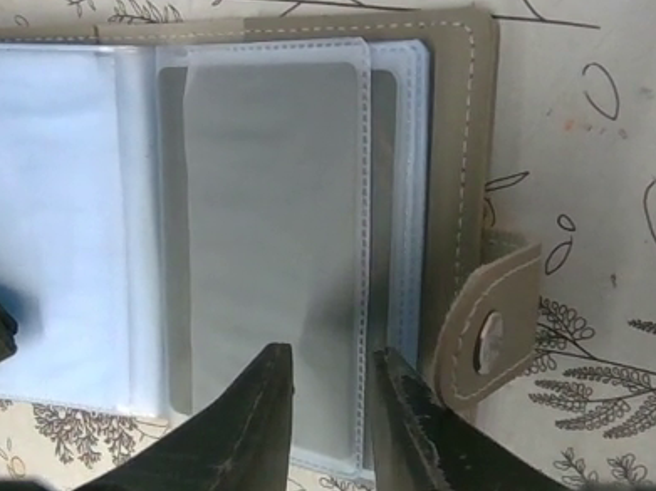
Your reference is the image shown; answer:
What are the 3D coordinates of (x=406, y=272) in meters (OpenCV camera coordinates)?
(0.016, 0.005, 0.147)

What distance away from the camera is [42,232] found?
189 mm

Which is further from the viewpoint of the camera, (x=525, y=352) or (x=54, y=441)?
(x=54, y=441)

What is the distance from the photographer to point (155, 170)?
17.4 centimetres

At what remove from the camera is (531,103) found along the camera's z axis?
5.43 inches

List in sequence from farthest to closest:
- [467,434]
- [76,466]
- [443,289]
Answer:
[76,466] → [443,289] → [467,434]

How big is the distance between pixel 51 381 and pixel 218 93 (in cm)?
9.7

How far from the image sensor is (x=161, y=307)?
0.592ft

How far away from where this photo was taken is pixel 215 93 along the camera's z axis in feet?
0.53

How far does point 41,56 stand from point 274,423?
0.374 feet

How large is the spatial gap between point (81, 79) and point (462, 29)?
92mm

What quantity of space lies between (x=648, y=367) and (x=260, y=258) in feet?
0.27

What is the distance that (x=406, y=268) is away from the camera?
0.15 meters

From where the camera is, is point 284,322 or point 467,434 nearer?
point 467,434

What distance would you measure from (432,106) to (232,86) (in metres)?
0.04

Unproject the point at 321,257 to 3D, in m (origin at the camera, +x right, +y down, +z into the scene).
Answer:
(-0.001, 0.003, 0.155)

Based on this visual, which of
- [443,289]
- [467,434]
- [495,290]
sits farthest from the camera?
[443,289]

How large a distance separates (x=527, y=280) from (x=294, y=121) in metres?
0.06

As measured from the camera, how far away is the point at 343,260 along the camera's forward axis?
152 mm

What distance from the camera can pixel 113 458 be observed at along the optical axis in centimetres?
21.9

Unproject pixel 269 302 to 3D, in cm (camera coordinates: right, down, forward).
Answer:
(-1.3, 1.3, 16.3)

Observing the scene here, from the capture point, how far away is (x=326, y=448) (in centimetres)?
16.4

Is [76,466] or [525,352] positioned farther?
[76,466]
